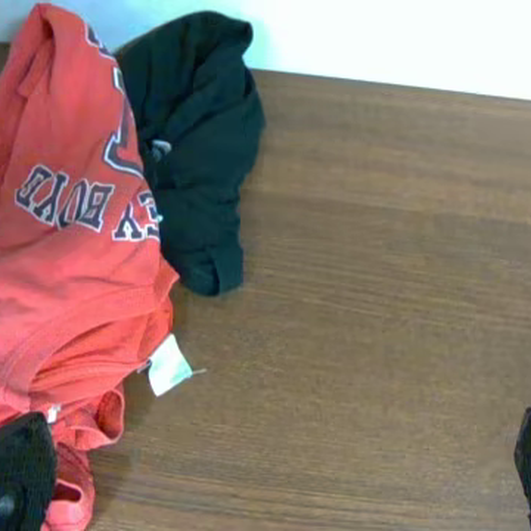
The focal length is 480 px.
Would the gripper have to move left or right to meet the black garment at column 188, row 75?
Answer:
left
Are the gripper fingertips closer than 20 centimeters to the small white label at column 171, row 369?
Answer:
no
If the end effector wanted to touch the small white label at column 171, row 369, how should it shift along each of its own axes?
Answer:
9.0 centimeters left, 16.3 centimeters down, 22.7 centimeters forward
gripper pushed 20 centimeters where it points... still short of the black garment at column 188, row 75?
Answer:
yes
